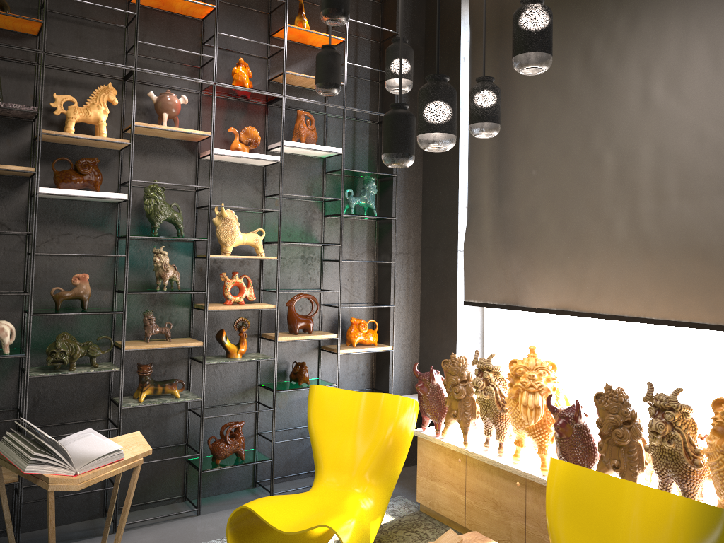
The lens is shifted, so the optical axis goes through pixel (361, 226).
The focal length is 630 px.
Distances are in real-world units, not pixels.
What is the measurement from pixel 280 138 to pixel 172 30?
1.03m

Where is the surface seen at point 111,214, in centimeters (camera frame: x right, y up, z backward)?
(-158, 7, -393)

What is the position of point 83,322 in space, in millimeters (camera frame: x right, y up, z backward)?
(-1701, -591, -3824)

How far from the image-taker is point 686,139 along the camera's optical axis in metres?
3.30

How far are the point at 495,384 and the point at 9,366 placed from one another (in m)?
2.78

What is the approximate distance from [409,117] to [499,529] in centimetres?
244

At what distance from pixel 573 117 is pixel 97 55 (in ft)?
9.84

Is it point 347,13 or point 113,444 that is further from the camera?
point 347,13

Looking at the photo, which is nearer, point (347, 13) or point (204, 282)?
point (204, 282)

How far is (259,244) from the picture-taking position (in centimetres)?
424

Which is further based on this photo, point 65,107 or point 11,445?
point 65,107

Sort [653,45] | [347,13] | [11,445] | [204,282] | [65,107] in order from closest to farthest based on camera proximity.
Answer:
[11,445] → [653,45] → [65,107] → [204,282] → [347,13]

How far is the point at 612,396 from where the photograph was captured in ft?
9.43

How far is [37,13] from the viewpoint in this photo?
3.74 m

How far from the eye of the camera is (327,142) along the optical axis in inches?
190

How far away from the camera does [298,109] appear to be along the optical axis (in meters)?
4.46

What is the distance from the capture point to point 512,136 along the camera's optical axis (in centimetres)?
428

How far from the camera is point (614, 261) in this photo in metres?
3.60

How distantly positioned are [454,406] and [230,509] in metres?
1.61

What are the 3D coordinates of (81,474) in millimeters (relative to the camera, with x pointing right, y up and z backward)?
(-1359, -1205, -3032)

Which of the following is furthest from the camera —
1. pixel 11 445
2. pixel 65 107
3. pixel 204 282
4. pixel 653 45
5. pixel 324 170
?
pixel 324 170

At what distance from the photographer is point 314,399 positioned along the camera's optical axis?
356cm

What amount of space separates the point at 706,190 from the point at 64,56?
3563mm
